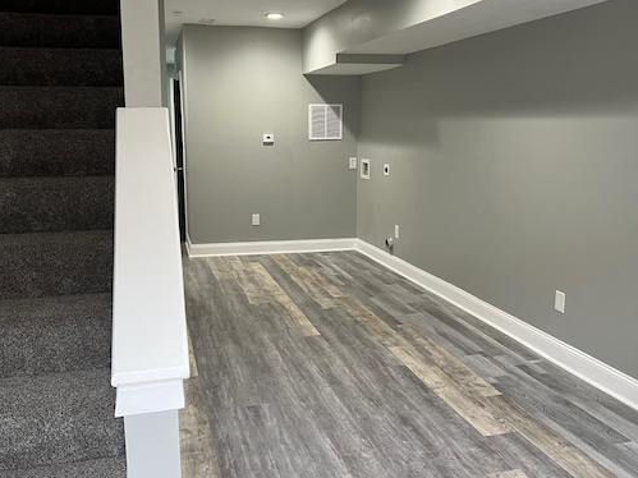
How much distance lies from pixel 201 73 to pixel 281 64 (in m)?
0.87

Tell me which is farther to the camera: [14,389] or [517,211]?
[517,211]

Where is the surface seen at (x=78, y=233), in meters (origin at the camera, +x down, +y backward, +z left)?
(-0.02, -2.17, 0.96)

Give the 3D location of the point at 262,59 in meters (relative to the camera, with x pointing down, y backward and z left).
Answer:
(-1.93, -5.79, 0.60)

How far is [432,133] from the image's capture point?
4667mm

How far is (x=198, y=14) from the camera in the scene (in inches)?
197

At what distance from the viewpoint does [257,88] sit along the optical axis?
229 inches

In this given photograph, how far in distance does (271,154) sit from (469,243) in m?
2.60

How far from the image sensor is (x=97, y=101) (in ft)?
8.47

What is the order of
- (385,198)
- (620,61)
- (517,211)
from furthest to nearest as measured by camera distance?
(385,198), (517,211), (620,61)

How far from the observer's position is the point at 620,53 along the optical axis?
2851 mm

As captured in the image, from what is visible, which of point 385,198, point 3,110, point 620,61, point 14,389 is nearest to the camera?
point 14,389

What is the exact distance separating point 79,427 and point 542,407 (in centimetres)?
230

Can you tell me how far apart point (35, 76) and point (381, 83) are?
3.65 metres

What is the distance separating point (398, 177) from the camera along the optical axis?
17.6 feet

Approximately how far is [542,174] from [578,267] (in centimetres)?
62

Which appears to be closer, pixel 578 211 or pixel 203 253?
pixel 578 211

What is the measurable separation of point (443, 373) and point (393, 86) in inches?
120

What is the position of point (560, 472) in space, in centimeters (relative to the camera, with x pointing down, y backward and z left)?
(97, -238, -101)

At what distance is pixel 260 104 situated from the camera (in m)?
5.86

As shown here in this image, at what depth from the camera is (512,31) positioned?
3.58 metres

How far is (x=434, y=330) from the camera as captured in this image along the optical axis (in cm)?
394

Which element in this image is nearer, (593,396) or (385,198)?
(593,396)
